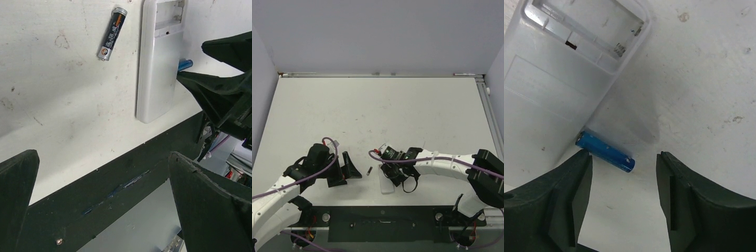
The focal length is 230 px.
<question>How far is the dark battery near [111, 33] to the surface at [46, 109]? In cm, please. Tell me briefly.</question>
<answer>Close to 8.1 cm.</answer>
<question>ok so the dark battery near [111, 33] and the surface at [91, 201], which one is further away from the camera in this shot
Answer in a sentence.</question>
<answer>The surface at [91, 201] lies farther out.</answer>
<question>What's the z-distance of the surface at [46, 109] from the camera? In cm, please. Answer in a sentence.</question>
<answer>That's 17.7 cm.</answer>
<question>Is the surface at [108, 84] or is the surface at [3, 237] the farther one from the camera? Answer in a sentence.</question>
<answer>The surface at [108, 84] is the farther one.</answer>
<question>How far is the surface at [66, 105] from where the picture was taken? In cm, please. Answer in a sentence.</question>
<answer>It's roughly 19.0 cm from the lens.</answer>
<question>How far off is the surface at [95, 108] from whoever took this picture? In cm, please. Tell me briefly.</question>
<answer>21.8 cm.</answer>
